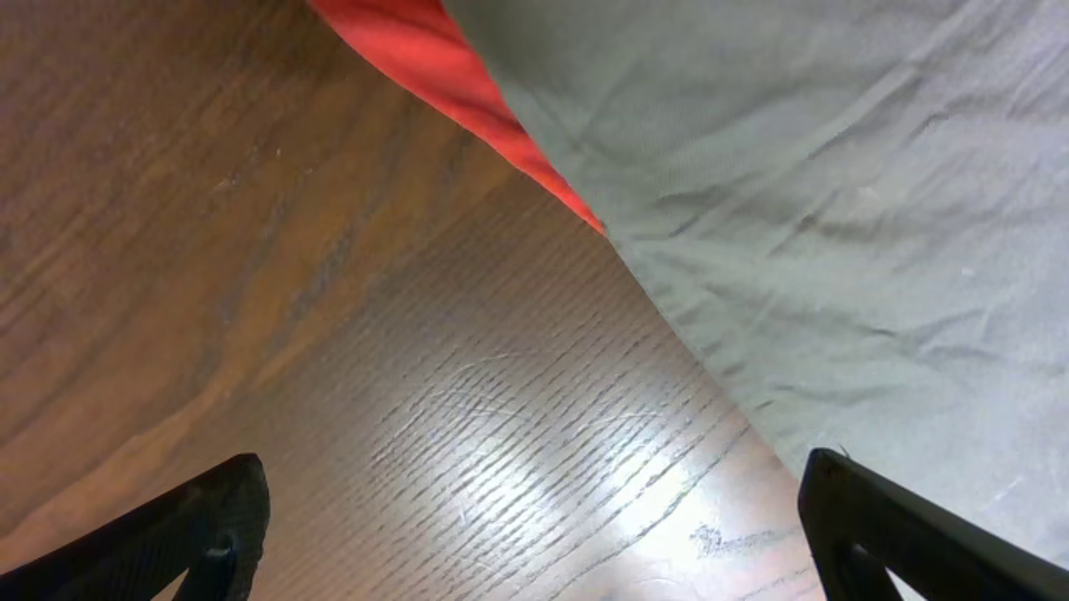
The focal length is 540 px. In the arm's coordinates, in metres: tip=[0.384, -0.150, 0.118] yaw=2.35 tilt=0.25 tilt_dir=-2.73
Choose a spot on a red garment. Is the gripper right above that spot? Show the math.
Red garment: pixel (403, 32)
Where the gripper would land: (501, 324)
Gap right in the picture: about -0.034 m
Gap up in the picture: about 0.105 m
Picture right, in the arm's axes = (cos(yaw), sin(yaw)) = (cos(2.35), sin(2.35)) = (-0.703, 0.711)
Picture up, in the arm's axes = (-sin(yaw), cos(yaw)) = (-0.711, -0.703)
Move = gap right * picture right + gap up * picture up = -0.034 * (-0.703, 0.711) + 0.105 * (-0.711, -0.703) = (-0.051, -0.098) m
Target = tip + move = (0.384, -0.150) + (-0.051, -0.098) = (0.333, -0.248) m
Distance to move = sqrt((-0.051)^2 + (-0.098)^2) = 0.110 m
Lined up (within 0.02 m)? 0.110 >= 0.02, so no
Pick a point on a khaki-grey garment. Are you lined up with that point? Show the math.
Khaki-grey garment: pixel (807, 147)
Where the gripper would land: (501, 324)
Gap right in the picture: about 0.108 m
Gap up in the picture: about 0.069 m
Picture right, in the arm's axes = (cos(yaw), sin(yaw)) = (cos(2.35), sin(2.35)) = (-0.703, 0.711)
Picture up, in the arm's axes = (-sin(yaw), cos(yaw)) = (-0.711, -0.703)
Move = gap right * picture right + gap up * picture up = 0.108 * (-0.703, 0.711) + 0.069 * (-0.711, -0.703) = (-0.125, 0.028) m
Target = tip + move = (0.384, -0.150) + (-0.125, 0.028) = (0.259, -0.122) m
Distance to move = sqrt((-0.125)^2 + 0.028^2) = 0.128 m
Lined up (within 0.02 m)? 0.128 >= 0.02, so no
